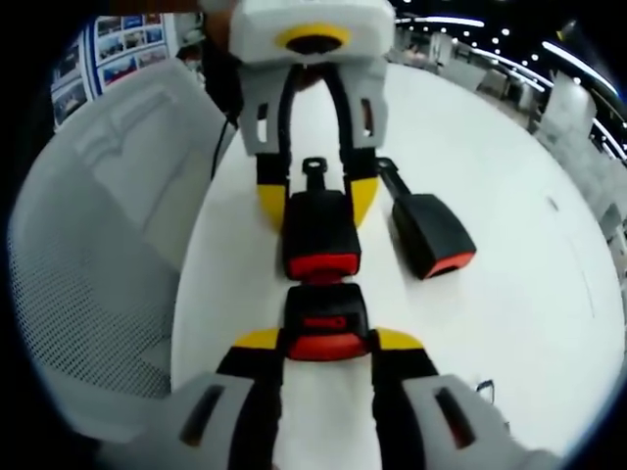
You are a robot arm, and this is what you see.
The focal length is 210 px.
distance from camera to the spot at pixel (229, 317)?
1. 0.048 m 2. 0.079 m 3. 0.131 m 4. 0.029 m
3. 0.131 m

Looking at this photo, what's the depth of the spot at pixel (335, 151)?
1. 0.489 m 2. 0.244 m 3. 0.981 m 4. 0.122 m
2. 0.244 m

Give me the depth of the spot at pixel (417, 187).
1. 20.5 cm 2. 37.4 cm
1. 20.5 cm

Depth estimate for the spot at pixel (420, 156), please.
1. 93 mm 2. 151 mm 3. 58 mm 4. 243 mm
4. 243 mm

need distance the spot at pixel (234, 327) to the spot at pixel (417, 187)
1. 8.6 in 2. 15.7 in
1. 8.6 in

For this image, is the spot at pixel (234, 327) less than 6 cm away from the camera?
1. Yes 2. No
2. No

